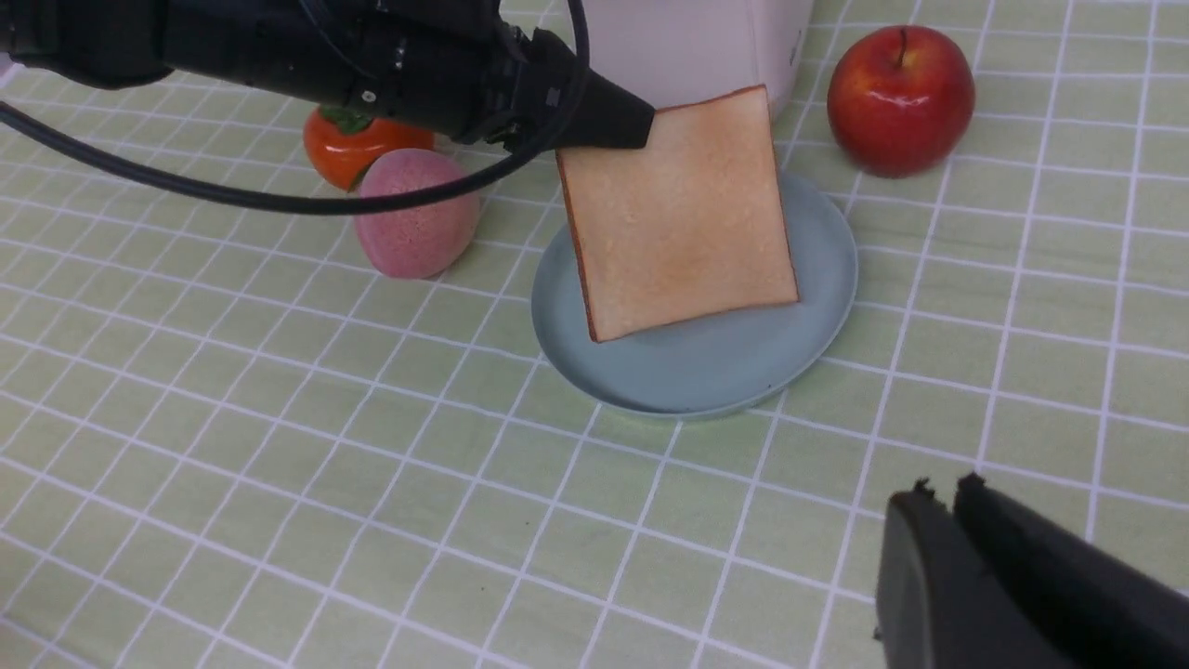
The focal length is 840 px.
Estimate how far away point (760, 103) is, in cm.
41.6
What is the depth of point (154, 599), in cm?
46.8
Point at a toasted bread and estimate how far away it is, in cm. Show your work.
Pixel: (674, 207)
Edge pixels: (571, 234), (779, 195)
Size in pixels = sqrt((779 - 571)**2 + (234 - 195)**2) = 212 px
Real size ~ 10.8 cm
Depth = focal length * real size / size in pixels = 840 * 10.8 / 212 = 42.8 cm
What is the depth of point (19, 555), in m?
0.51
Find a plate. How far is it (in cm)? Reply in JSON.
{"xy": [699, 368], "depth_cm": 45.8}
